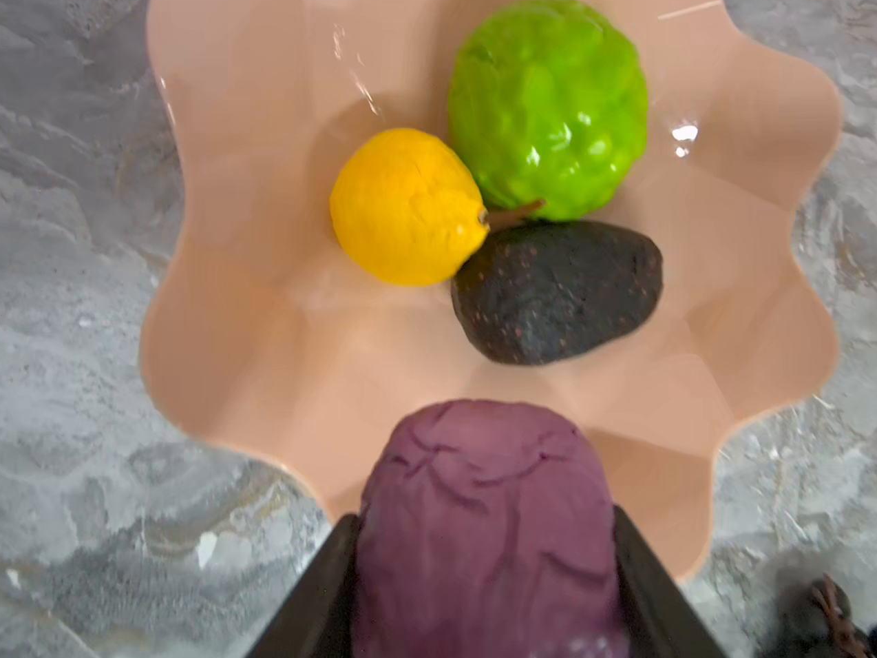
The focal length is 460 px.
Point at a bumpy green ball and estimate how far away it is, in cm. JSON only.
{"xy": [549, 89], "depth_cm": 14.3}
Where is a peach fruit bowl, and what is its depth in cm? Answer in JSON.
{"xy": [306, 37], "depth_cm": 15.6}
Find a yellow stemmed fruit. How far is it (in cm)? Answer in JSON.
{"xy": [407, 203], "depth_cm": 15.2}
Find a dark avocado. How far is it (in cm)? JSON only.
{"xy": [558, 286], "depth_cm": 16.3}
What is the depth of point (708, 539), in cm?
17.0
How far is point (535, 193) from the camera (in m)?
0.16
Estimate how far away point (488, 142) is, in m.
0.16
